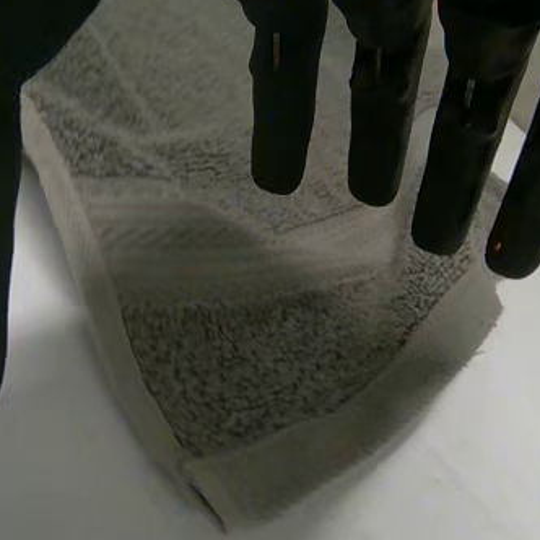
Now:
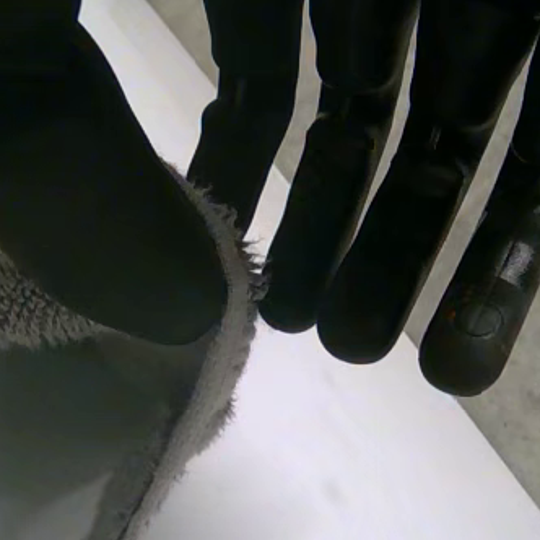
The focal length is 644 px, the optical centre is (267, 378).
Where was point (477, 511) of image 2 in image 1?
out of view
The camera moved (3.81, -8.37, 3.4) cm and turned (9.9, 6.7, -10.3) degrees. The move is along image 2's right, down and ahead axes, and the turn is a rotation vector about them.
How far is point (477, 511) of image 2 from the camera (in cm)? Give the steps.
Match in image 1: out of view, so can't triangulate
Depth ≈ 50.8 cm
